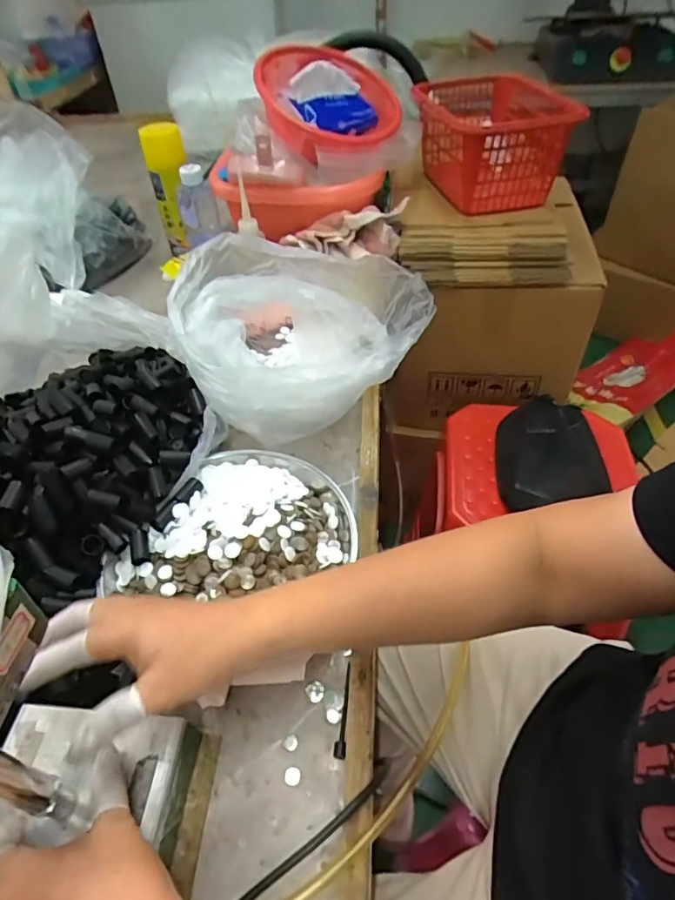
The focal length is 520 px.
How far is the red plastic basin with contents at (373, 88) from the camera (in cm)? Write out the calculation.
Opposite edges: (264, 111), (403, 111)
Physical size ≈ 21.5 cm
Size in pixels = 403 - 264 = 139 px
Distance = focal length * physical size / size in pixels = 520 * 21.5 / 139 = 80.4 cm
